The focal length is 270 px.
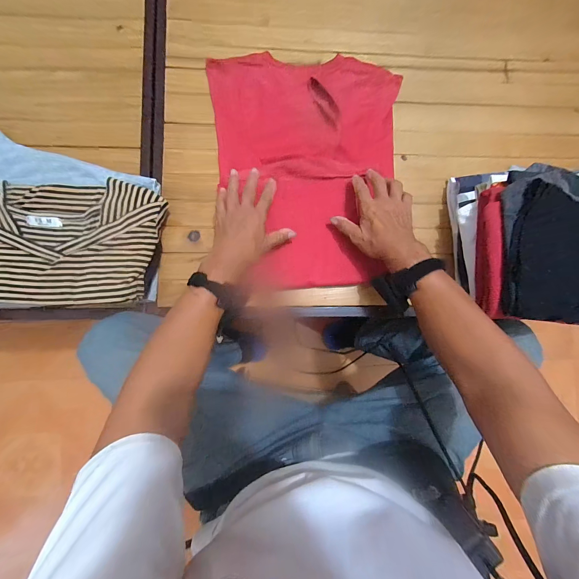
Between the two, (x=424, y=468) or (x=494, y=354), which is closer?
(x=494, y=354)

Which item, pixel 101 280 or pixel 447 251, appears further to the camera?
pixel 447 251

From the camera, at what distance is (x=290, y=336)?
919 millimetres

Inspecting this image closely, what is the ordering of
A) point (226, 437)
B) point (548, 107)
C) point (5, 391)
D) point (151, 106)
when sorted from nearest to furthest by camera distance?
point (226, 437)
point (151, 106)
point (548, 107)
point (5, 391)

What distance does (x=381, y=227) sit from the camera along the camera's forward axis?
16.49 inches

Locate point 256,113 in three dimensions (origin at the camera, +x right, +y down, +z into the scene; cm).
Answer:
(-6.5, -34.3, 51.9)

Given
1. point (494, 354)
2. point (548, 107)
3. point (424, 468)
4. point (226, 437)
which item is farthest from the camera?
point (548, 107)

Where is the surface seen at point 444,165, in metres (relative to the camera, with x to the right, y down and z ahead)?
(0.322, -0.258, 0.551)

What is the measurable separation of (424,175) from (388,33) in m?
0.331

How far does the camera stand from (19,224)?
442mm

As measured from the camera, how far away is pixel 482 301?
42.6 cm

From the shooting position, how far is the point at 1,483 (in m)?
0.872

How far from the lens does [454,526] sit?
0.313 m

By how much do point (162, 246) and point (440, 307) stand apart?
1.513ft

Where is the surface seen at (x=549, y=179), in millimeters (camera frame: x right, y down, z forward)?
(390, -165, 398)

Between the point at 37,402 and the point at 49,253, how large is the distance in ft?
2.363

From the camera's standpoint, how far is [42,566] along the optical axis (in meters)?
0.180

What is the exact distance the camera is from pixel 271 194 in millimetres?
445

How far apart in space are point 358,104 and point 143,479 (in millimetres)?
653

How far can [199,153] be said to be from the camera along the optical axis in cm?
50.8

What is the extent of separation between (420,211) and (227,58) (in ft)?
1.620

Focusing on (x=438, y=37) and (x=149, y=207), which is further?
(x=438, y=37)

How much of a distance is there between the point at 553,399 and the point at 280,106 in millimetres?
604
